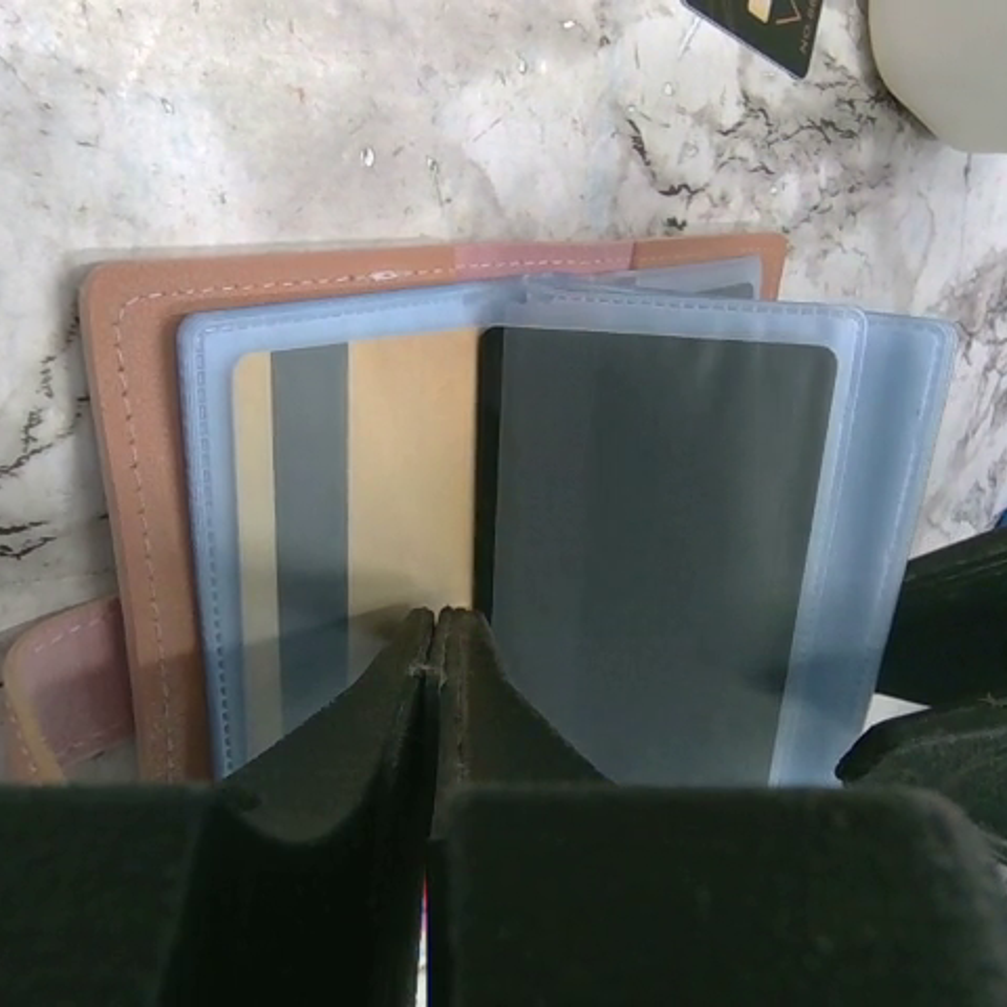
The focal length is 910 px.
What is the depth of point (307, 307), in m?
0.119
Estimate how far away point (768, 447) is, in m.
0.129
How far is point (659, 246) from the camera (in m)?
0.181
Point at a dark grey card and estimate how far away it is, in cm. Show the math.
Location: (649, 431)
Opposite edges: (480, 547), (804, 570)
Size in pixels = sqrt((804 - 480)**2 + (570 - 547)**2) = 325 px
Actual size ~ 5.3 cm
Depth = focal length * actual size / size in pixels = 910 * 5.3 / 325 = 14.8 cm
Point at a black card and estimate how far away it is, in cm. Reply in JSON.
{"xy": [785, 43], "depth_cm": 19.6}
